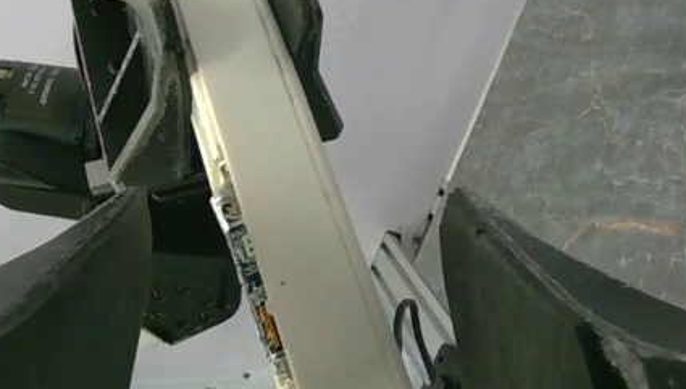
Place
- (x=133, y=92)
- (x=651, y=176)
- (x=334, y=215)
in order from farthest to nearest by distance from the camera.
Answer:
1. (x=651, y=176)
2. (x=133, y=92)
3. (x=334, y=215)

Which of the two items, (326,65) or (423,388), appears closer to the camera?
(423,388)

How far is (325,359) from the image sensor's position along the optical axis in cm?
13.5

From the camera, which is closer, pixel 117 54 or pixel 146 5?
pixel 146 5

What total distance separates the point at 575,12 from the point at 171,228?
0.42m

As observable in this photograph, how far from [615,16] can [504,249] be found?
49.4 cm

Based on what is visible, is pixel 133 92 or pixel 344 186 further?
pixel 344 186

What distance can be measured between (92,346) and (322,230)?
0.169ft

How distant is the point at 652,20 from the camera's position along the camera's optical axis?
50.1 centimetres

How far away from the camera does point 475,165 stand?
68.0 centimetres

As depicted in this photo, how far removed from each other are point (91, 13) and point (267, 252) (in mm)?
124

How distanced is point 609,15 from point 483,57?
0.19 m

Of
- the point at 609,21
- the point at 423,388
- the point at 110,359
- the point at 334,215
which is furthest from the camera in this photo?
the point at 423,388

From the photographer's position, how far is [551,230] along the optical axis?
548mm

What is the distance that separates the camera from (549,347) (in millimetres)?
88

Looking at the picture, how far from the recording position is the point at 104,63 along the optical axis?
214 mm

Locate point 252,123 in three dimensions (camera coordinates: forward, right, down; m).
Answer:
(0.148, -0.019, -0.015)

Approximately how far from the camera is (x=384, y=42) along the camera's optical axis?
2.407 ft

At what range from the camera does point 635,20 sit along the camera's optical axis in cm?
52.0

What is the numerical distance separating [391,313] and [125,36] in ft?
1.88

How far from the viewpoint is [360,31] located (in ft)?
2.37

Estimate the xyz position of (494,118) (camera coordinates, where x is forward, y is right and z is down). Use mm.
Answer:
(669, 143, -73)

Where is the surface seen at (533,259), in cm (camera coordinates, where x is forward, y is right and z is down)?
(10.5, 2.8, 0.9)
